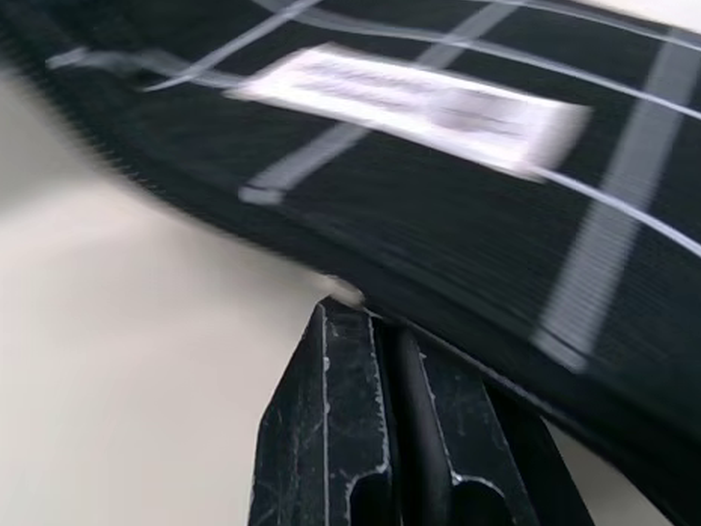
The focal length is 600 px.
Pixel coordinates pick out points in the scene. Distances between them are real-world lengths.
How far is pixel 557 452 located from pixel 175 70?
0.096 m

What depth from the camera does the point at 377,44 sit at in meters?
0.120

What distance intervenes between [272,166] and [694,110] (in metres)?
0.073

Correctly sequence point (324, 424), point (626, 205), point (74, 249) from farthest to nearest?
point (74, 249)
point (626, 205)
point (324, 424)

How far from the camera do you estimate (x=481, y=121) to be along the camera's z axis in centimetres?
9.8

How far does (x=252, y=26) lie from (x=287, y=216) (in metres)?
0.065

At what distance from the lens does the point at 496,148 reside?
0.093 meters

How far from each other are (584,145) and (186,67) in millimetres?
76

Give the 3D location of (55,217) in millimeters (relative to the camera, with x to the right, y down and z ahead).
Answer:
(-67, -10, 132)

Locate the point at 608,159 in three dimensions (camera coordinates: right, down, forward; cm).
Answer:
(4.0, -1.6, 9.3)

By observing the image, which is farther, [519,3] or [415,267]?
[519,3]

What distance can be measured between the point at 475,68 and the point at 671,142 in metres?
0.036

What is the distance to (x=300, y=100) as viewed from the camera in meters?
0.104

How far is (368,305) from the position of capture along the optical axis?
3.00 inches

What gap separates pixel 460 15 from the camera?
0.131m

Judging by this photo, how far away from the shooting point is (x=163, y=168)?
3.69 inches

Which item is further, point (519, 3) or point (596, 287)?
point (519, 3)

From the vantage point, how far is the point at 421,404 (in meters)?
0.067

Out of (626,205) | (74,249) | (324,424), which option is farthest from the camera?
(74,249)

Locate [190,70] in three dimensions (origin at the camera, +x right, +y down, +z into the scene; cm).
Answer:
(-3.2, -3.8, 11.6)

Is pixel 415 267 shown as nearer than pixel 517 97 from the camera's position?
Yes

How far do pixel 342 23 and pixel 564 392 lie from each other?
0.308 ft

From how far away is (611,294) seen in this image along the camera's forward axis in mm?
74
